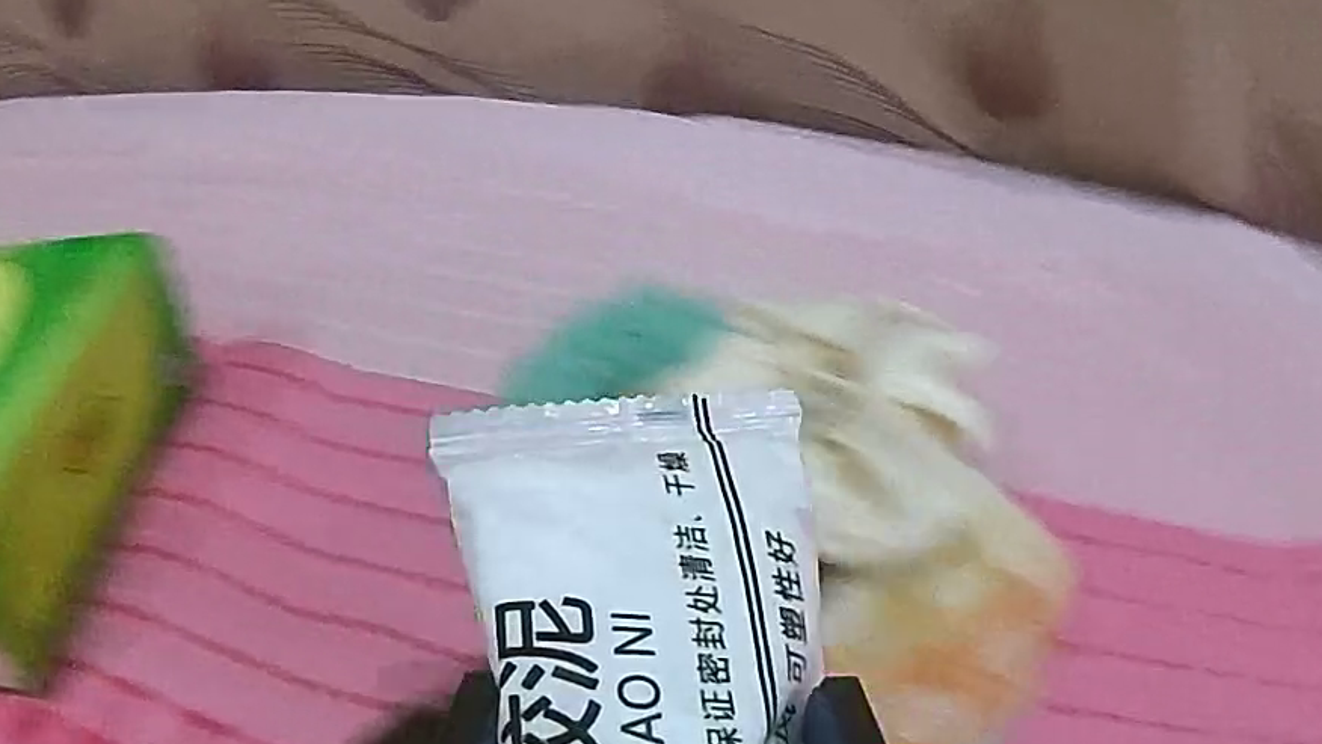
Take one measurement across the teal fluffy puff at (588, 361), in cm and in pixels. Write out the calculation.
Physical size ≈ 6.5 cm
Edges: (504, 400), (714, 303)
Size in pixels = √((714 − 504)² + (400 − 303)²) = 231 px
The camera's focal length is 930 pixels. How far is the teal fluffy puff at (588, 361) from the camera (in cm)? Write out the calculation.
Distance = focal length × physical size ÷ size in pixels = 930 × 6.5 ÷ 231 = 26.2 cm
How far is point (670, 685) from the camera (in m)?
0.109
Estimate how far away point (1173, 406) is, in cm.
29.1
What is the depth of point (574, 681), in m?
0.108
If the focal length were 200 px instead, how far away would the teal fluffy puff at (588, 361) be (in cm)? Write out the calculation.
Distance = focal length × physical size ÷ size in pixels = 200 × 6.5 ÷ 231 = 5.6 cm
